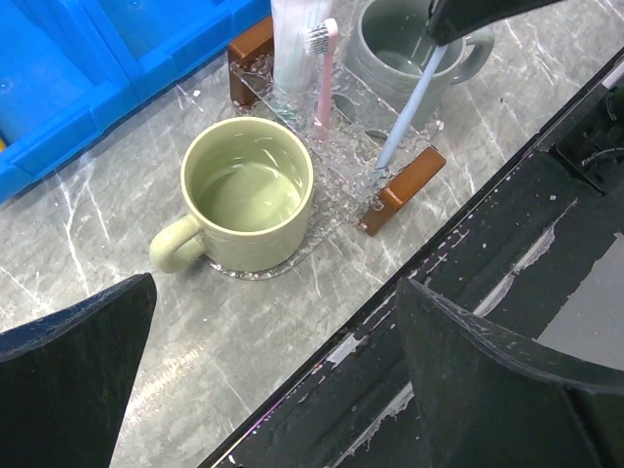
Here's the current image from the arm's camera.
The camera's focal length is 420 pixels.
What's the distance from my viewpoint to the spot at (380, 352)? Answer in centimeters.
35.3 cm

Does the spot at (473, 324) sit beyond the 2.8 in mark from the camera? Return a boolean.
true

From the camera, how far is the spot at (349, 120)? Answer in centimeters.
34.1 cm

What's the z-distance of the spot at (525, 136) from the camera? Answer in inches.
17.4 in

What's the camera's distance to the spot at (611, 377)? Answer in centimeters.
6.7 cm

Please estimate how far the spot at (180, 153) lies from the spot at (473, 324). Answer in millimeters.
338 mm

